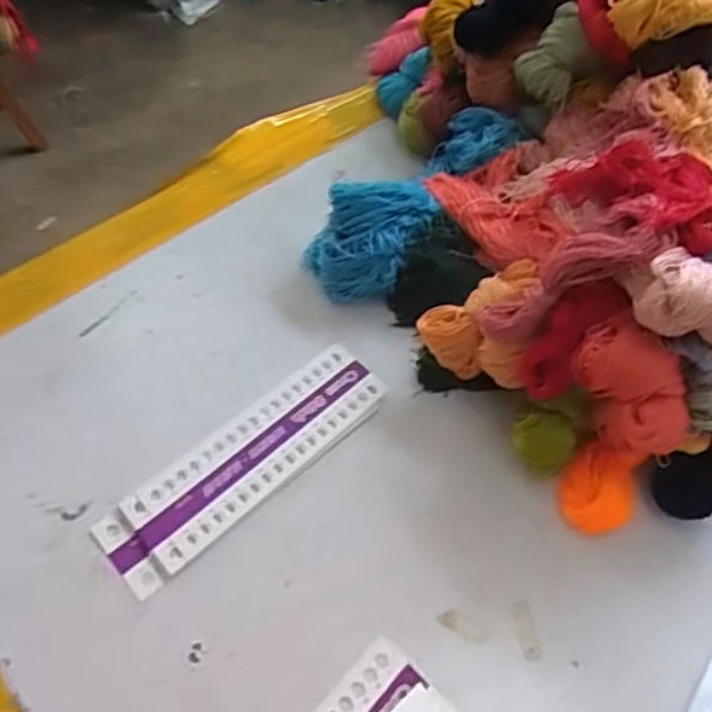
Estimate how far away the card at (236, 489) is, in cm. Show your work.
Edge pixels: (112, 568), (362, 363)
Physical span ≈ 30.5 cm
Span in the image = √((362 − 112)² + (568 − 363)²) = 323 px
Focal length ≈ 680 px
Distance = focal length × physical span / span in the image = 680 × 30.5 / 323 = 64.2 cm
